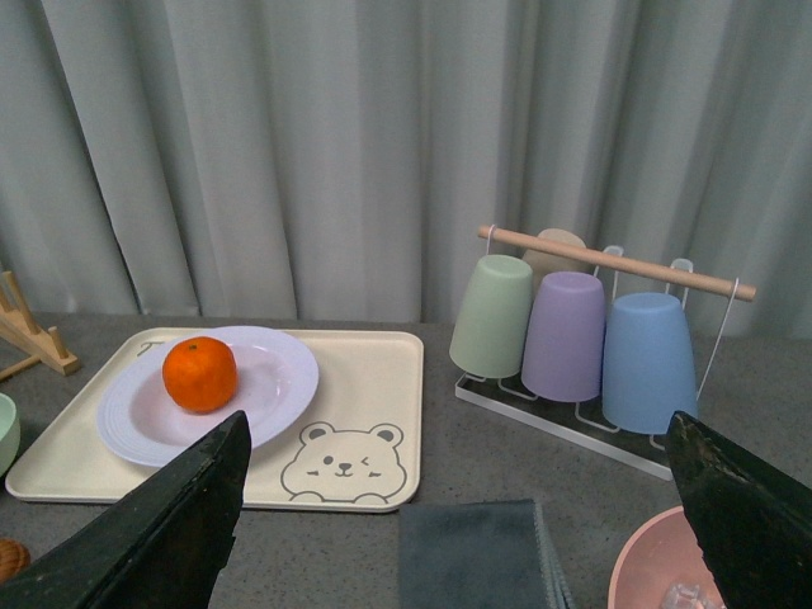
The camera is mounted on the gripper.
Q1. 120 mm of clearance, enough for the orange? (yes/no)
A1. Yes.

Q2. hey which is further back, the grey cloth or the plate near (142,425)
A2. The plate.

